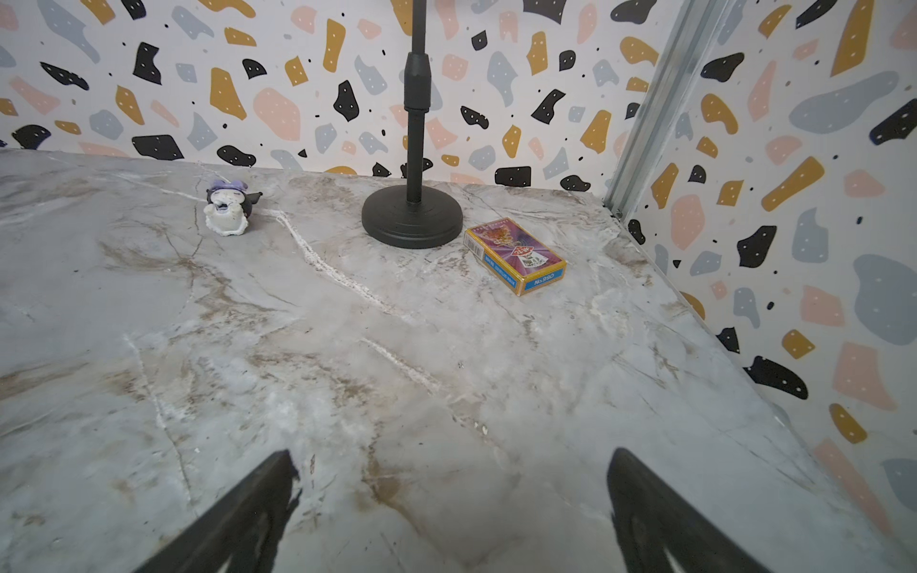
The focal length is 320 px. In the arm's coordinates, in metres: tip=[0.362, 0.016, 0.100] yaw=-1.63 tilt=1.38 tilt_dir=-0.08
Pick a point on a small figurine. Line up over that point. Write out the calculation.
Small figurine: at (227, 209)
Spot straight below the gripper: (429, 561)
Error right in the picture ≈ -0.201 m
Error up in the picture ≈ 0.235 m
Picture right, in the arm's axes = (cos(yaw), sin(yaw)) = (cos(-1.63), sin(-1.63)) = (-0.059, -0.998)
Picture up, in the arm's axes = (-sin(yaw), cos(yaw)) = (0.998, -0.059)
Move = error right × picture right + error up × picture up = -0.201 × (-0.059, -0.998) + 0.235 × (0.998, -0.059) = (0.246, 0.187) m
New position = tip + move = (0.362, 0.016) + (0.246, 0.187) = (0.608, 0.203) m
Length of the move = √(0.246² + 0.187²) = 0.309 m
Lined up to begin with (within 0.02 m)? 0.309 ≥ 0.02, so no
